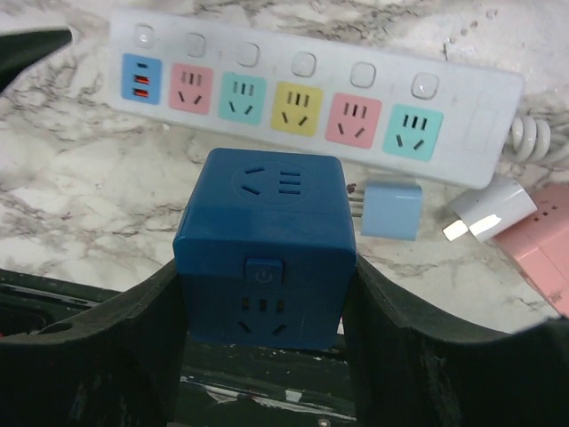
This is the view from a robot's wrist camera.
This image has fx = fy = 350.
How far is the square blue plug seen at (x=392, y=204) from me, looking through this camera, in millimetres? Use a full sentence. The camera sees the square blue plug seen at (x=392, y=204) at a depth of 261 mm.
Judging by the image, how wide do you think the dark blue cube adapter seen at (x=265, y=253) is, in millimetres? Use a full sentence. To fit around the dark blue cube adapter seen at (x=265, y=253), the fingers should spread 59 mm.
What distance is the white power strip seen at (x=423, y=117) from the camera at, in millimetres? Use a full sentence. The white power strip seen at (x=423, y=117) appears at a camera distance of 237 mm.
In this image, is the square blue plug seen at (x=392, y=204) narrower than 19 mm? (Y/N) N
